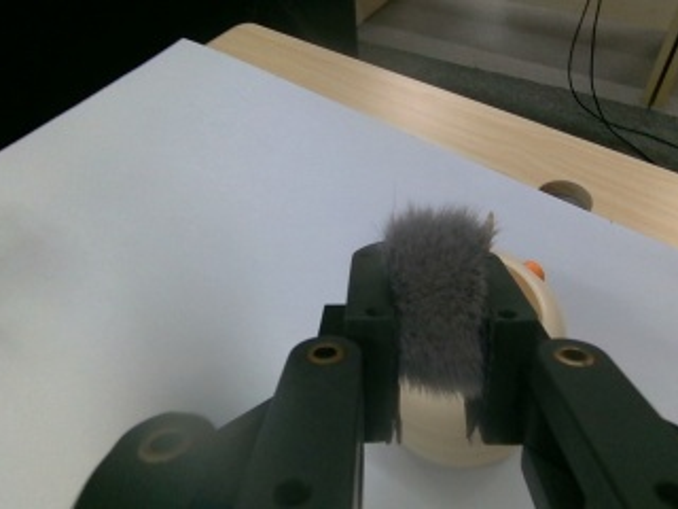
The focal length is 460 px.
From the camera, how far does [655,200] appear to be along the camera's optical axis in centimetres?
38.1

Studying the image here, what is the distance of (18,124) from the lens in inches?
34.31

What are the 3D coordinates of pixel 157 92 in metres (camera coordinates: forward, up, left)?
(0.578, 0.197, 0.218)

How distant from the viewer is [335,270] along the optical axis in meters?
0.375

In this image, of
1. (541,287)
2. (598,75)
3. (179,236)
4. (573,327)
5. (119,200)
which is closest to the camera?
(541,287)

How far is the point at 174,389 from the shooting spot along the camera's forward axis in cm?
33.9

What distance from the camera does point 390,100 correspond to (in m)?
0.528

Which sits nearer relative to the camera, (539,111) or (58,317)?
(58,317)

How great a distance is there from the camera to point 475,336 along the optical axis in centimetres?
7.9

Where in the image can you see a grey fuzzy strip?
[439, 304]

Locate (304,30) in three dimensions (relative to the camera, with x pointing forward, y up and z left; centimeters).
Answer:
(129.7, 62.7, 9.4)

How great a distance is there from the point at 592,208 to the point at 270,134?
0.325 m

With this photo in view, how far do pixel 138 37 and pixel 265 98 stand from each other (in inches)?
23.48

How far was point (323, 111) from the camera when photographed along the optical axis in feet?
1.642

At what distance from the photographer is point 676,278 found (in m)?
0.315

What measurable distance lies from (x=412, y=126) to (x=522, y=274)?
0.303 meters

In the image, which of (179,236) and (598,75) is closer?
(179,236)

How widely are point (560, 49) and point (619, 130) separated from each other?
419 mm
